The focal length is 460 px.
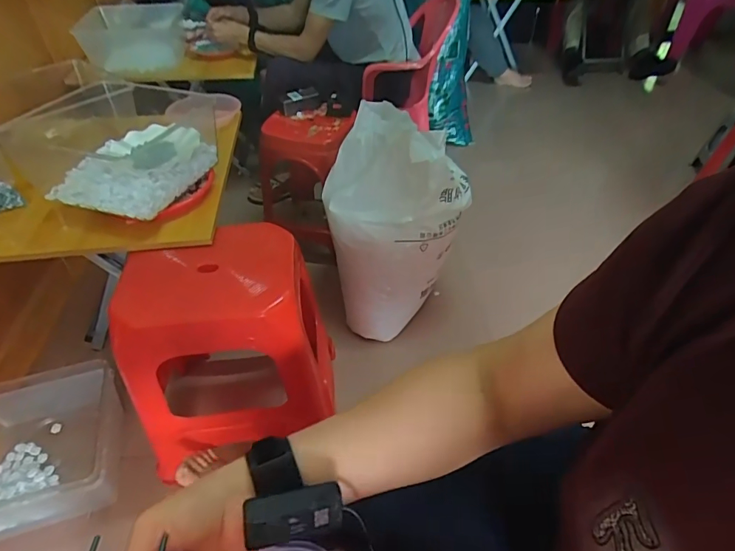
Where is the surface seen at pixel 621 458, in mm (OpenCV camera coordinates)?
(143, 103, 251)

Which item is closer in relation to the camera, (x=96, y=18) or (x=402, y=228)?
(x=402, y=228)

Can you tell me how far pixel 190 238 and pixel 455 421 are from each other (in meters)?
0.706

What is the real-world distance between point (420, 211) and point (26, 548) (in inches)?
45.50

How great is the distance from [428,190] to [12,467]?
1135mm

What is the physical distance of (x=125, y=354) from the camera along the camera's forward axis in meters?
0.798

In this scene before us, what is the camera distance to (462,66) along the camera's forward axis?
208.8 cm

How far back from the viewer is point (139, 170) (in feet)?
3.147

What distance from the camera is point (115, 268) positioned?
1142 mm

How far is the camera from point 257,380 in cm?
128.1

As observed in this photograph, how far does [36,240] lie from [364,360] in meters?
0.835

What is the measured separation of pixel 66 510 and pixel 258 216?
1179 mm

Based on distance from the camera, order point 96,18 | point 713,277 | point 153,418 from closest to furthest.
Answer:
point 713,277
point 153,418
point 96,18

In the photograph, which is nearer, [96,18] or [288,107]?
[288,107]

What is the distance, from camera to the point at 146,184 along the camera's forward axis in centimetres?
94.0

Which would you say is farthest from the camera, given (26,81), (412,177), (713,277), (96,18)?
(96,18)

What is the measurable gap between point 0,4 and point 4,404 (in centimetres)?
110.6

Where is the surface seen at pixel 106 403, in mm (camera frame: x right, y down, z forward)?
(-638, 313, 1148)

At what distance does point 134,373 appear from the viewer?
823mm

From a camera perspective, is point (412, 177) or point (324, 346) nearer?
point (412, 177)

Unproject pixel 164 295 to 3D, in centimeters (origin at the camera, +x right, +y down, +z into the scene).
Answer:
(-34.9, 3.5, 80.6)

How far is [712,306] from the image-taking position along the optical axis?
205mm

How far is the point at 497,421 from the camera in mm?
376
